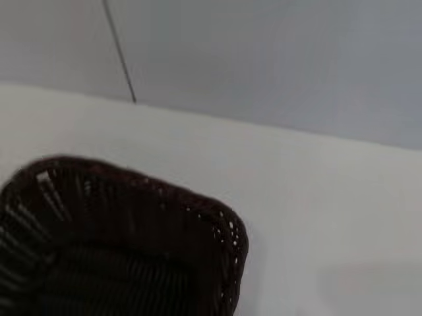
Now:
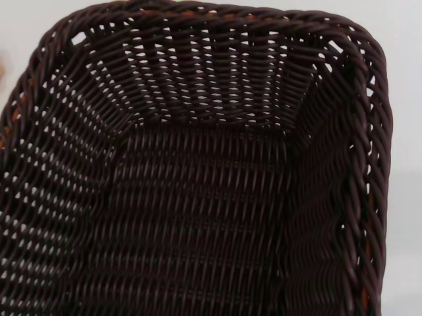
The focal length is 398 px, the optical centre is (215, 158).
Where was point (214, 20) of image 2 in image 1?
[142, 189]
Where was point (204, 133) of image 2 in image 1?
[128, 257]
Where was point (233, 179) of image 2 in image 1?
[140, 302]
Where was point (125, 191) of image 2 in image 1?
[52, 294]
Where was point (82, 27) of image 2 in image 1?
[47, 169]
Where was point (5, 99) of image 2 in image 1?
out of view
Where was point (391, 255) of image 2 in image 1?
out of view
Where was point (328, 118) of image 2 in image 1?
[210, 275]
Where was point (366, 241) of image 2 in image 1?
out of view
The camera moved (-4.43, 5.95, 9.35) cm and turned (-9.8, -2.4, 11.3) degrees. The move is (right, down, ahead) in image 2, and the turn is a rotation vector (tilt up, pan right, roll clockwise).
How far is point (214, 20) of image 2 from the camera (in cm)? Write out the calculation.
Same point in image 1: (142, 189)
Lens distortion: small
Without the rotation = (142, 189) rotated by (9.8, 2.4, -11.3) degrees = (160, 133)
Parallax in y = 133 - 20 = 113 px
Pixels from centre = 133 - 158 = -25 px
Depth = (focal length · move down - pixels from centre · move ahead) / parallax = (398 · 5.95 - (-25) · 9.35) / 113 = (2368.1 - (-233.75)) / 113 = 2601.85 / 113 = 23.0 cm
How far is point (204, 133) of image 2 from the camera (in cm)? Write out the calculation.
Same point in image 1: (128, 257)
Lens distortion: small
Without the rotation = (128, 257) rotated by (9.8, 2.4, -11.3) degrees = (161, 200)
Parallax in y = 200 - 133 = 67 px
Pixels from centre = 200 - 158 = 42 px
Depth = (focal length · move down - pixels from centre · move ahead) / parallax = (398 · 5.95 - 42 · 9.35) / 67 = (2368.1 - 392.7) / 67 = 1975.4 / 67 = 29.5 cm
